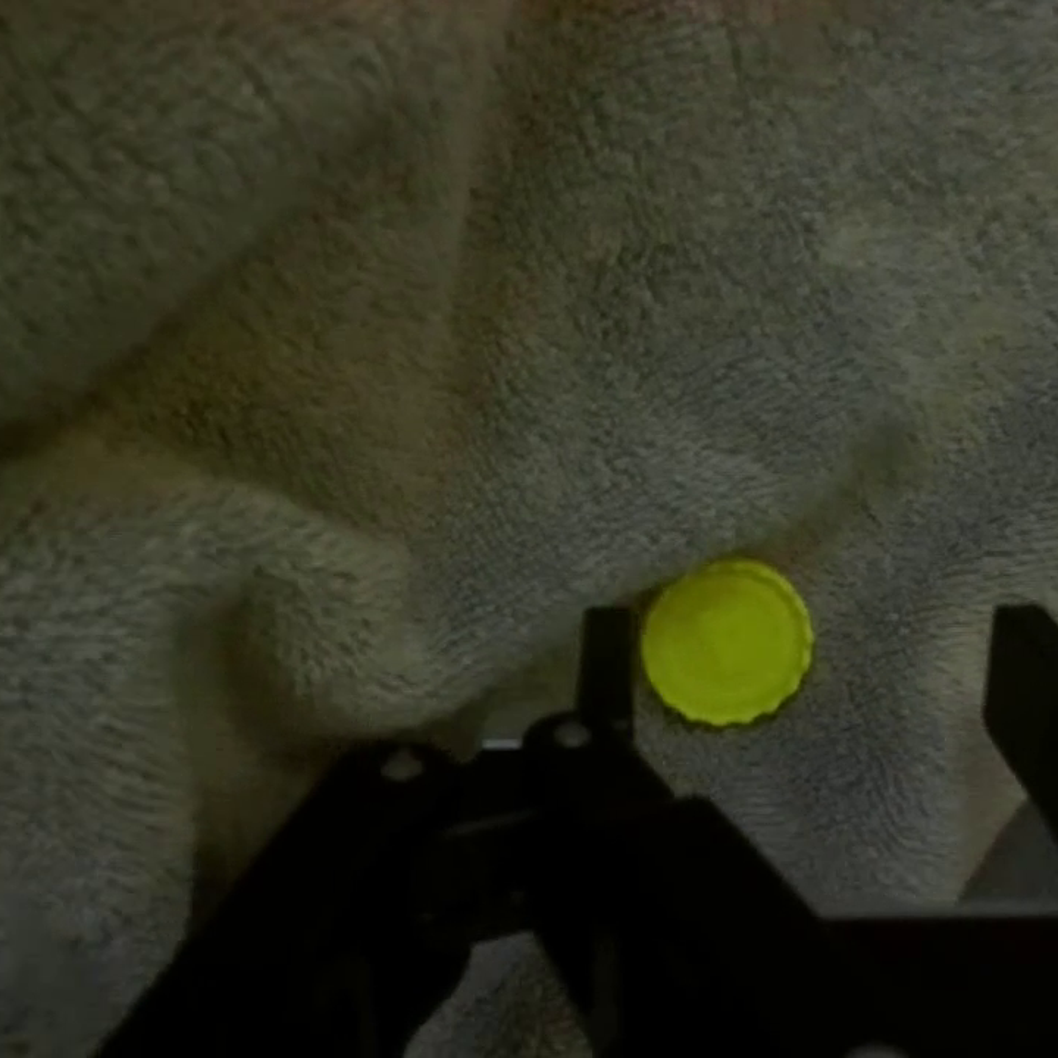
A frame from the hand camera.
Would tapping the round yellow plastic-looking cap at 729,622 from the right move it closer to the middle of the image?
yes
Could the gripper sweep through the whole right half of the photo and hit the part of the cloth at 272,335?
no
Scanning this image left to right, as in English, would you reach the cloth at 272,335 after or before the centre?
before
